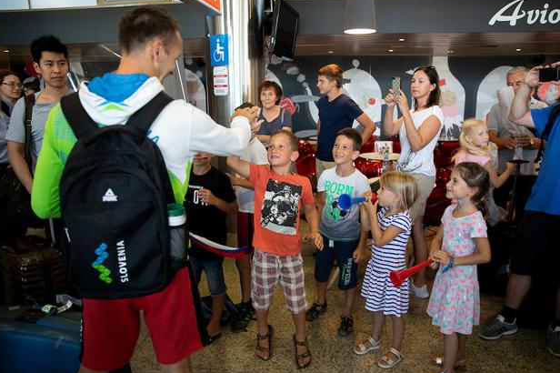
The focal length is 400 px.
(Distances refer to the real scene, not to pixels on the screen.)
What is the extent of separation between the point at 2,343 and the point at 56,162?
0.96 metres

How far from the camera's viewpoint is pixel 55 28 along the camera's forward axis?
7182mm

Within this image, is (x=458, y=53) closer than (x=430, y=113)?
No

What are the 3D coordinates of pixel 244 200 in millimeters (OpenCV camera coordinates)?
(-263, 103, 2921)

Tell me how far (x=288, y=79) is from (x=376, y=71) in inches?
95.3

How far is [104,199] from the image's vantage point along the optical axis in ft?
4.19

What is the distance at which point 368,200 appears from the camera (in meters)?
2.41

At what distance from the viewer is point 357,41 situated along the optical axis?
7.98 m

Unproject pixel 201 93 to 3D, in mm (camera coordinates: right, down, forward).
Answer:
(-2312, -2746, 11683)

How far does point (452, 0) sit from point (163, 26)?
249 inches

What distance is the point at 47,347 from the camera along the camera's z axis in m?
1.76

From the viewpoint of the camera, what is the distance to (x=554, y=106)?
8.18 ft

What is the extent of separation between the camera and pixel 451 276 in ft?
7.17

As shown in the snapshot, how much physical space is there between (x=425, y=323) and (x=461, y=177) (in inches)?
48.9

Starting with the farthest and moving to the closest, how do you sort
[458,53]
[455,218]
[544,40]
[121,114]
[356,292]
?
1. [458,53]
2. [544,40]
3. [356,292]
4. [455,218]
5. [121,114]

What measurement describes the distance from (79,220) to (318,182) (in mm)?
1777

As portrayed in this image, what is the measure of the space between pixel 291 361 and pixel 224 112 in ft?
8.86

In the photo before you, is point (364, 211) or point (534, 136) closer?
point (364, 211)

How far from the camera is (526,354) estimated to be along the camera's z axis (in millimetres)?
2530

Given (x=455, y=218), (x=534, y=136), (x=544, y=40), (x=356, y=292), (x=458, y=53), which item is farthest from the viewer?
(x=458, y=53)

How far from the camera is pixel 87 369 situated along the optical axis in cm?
149

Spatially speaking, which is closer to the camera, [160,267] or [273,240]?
[160,267]

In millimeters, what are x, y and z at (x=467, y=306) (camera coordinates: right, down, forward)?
(1023, 651, 2148)
